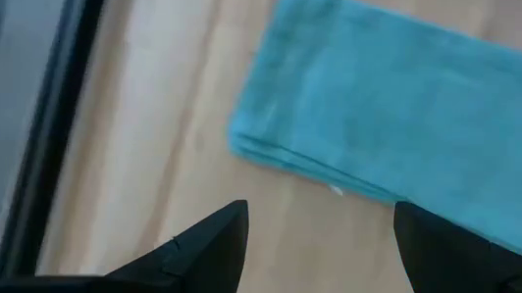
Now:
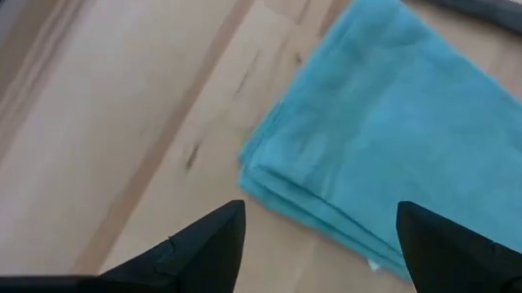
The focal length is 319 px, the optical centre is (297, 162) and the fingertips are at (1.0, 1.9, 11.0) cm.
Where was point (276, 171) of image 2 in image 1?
[246, 135]
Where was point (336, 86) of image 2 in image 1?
[277, 64]
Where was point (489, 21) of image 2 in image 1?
out of view
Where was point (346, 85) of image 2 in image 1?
[285, 61]
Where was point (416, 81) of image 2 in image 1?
[339, 41]
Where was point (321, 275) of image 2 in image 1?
[299, 204]
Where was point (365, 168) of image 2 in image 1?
[313, 118]
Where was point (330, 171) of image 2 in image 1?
[285, 127]
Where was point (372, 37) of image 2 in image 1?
[296, 19]
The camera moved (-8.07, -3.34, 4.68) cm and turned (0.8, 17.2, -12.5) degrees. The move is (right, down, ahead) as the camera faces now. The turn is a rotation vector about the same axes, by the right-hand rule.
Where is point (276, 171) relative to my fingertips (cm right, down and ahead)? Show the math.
Match in image 1: (246, 135)
Lens distortion: small
Without the rotation = (246, 135) rotated by (-0.8, -17.2, 12.5) degrees = (148, 115)
Parallax in x = 148 - 276 = -128 px
Pixels from centre = 148 - 297 = -149 px
Depth = (focal length × move right - pixels from centre × move ahead) / parallax = (319 × (-8.07) - (-149) × 4.68) / (-128) = (-2574.33 - (-697.32)) / (-128) = -1877.01 / (-128) = 14.7 cm
Right of the camera = (x - centre x) × depth / focal length = (276 - 297) × 14.7 / 319 = -1.0 cm
Down from the camera = (y - centre y) × depth / focal length = (171 - 162) × 14.7 / 319 = 0.4 cm
Offset = (right, down, depth) - fingertips = (-1.0, 0.4, 14.7) - (1.0, 1.9, 11.0) = (-2.0, -1.5, 3.7) cm
Between the fingers? no
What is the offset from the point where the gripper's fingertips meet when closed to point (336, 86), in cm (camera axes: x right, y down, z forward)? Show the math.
Match in image 1: (277, 64)
Lens distortion: small
Without the rotation = (277, 64) rotated by (-0.8, -17.2, 12.5) degrees = (200, 51)
Parallax in x = 200 - 336 = -136 px
Pixels from centre = 200 - 297 = -97 px
Depth = (focal length × move right - pixels from centre × move ahead) / parallax = (319 × (-8.07) - (-97) × 4.68) / (-136) = (-2574.33 - (-453.96)) / (-136) = -2120.37 / (-136) = 15.6 cm
Right of the camera = (x - centre x) × depth / focal length = (336 - 297) × 15.6 / 319 = 1.9 cm
Down from the camera = (y - centre y) × depth / focal length = (86 - 162) × 15.6 / 319 = -3.7 cm
Offset = (right, down, depth) - fingertips = (1.9, -3.7, 15.6) - (1.0, 1.9, 11.0) = (0.9, -5.6, 4.6) cm
Between the fingers? no
